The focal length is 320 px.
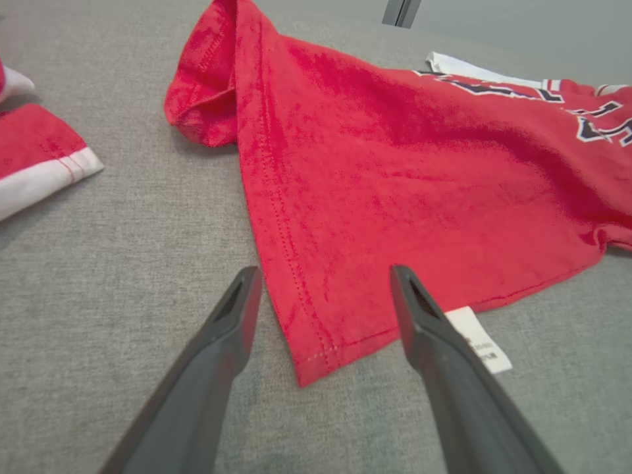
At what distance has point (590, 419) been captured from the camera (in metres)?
0.145

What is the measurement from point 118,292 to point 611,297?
10.17 inches

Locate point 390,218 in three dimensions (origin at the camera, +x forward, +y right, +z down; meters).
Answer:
(0.171, 0.040, -0.009)

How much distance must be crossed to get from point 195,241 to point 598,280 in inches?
9.00

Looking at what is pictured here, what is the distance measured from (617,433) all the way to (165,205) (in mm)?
242

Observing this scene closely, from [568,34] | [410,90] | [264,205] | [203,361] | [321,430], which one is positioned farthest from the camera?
[568,34]

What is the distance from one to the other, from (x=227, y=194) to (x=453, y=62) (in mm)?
254

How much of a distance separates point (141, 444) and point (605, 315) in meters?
0.228

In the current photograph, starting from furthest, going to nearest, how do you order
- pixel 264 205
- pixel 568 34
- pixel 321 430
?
pixel 568 34
pixel 264 205
pixel 321 430

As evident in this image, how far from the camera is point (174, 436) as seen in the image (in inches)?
2.29

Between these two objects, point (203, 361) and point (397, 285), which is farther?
point (397, 285)

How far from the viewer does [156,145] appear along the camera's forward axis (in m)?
0.174

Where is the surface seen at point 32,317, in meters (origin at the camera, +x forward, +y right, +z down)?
(0.123, -0.105, 0.030)

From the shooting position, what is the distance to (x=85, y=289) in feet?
0.430

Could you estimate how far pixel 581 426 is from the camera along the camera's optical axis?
0.467 feet

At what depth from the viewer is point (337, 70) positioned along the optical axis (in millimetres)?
181

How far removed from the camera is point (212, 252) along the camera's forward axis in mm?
147

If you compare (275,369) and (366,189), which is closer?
(275,369)

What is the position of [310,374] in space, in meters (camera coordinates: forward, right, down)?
(0.129, -0.002, 0.054)

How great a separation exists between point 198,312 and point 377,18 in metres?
0.684

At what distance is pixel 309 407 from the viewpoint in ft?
0.414

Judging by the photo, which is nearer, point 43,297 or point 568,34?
point 43,297

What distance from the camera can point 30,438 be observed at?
10.7 centimetres
